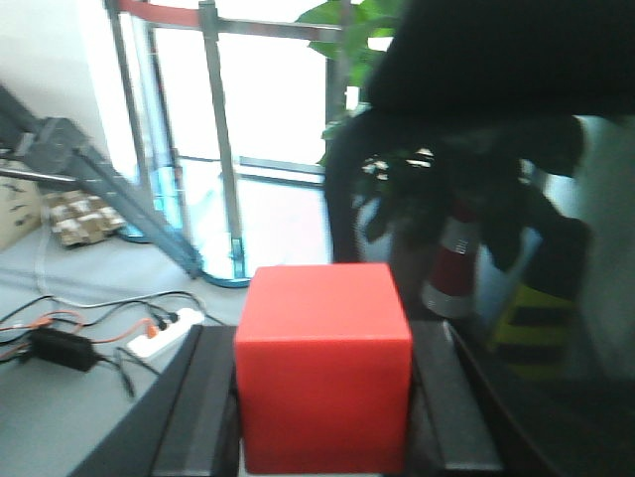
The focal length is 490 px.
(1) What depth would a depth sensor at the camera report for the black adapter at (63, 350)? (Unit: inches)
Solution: 50.9 inches
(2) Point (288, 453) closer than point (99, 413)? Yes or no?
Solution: yes
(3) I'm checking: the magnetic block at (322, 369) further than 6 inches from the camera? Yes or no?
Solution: no
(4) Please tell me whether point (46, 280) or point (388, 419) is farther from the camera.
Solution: point (46, 280)
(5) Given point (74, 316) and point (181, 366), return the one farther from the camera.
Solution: point (74, 316)
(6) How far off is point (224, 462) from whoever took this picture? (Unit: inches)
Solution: 3.4 inches
